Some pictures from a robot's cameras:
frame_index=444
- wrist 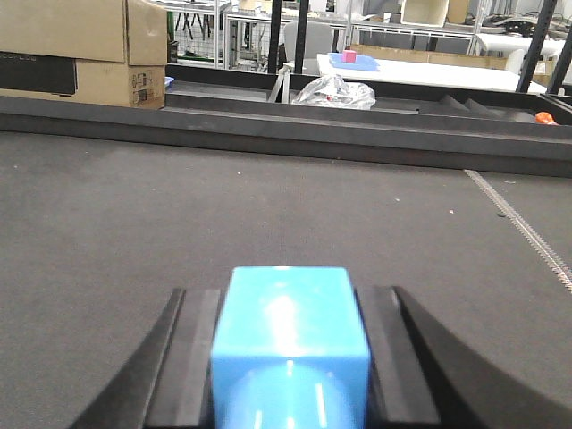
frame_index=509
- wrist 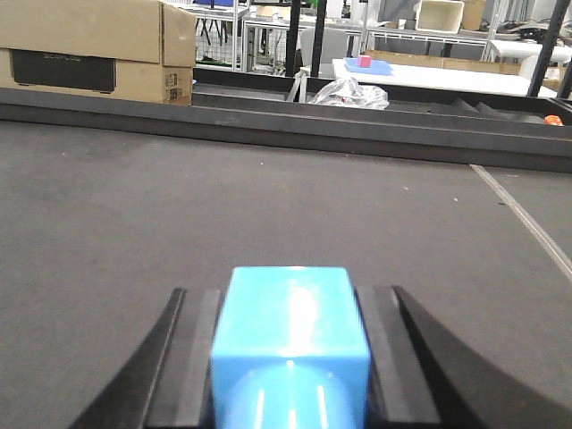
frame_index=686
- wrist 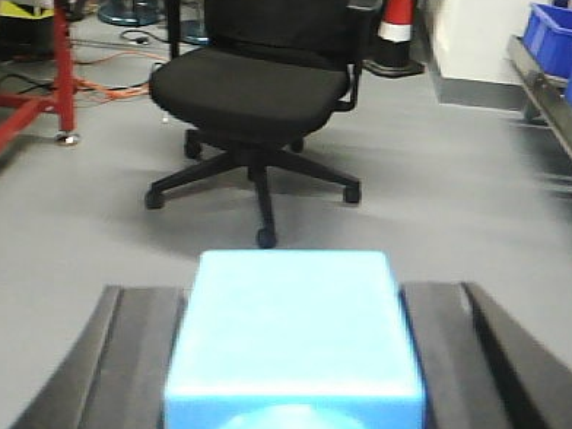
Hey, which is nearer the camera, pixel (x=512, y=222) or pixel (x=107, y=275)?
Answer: pixel (x=107, y=275)
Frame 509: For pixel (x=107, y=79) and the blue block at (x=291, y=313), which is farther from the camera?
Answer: pixel (x=107, y=79)
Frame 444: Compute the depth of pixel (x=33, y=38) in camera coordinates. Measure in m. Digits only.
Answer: 0.884
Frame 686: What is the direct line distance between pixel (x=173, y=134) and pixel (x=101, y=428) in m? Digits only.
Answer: 2.367
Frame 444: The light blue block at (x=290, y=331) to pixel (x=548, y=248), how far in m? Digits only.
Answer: 0.740
